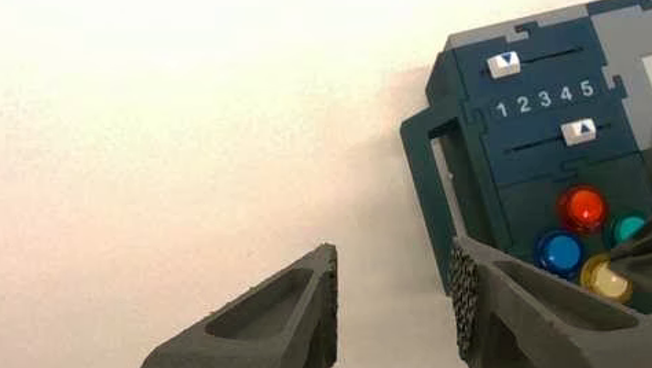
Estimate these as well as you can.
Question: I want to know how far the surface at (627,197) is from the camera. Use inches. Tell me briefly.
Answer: The z-distance from the camera to the surface at (627,197) is 14.5 in.

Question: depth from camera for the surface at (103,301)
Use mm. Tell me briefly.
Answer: The surface at (103,301) sits 462 mm from the camera.

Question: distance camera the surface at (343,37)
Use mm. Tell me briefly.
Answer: Relative to the camera, the surface at (343,37) sits at a depth of 492 mm.

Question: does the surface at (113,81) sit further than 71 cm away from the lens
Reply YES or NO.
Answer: NO

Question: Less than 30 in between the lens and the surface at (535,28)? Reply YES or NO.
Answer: YES

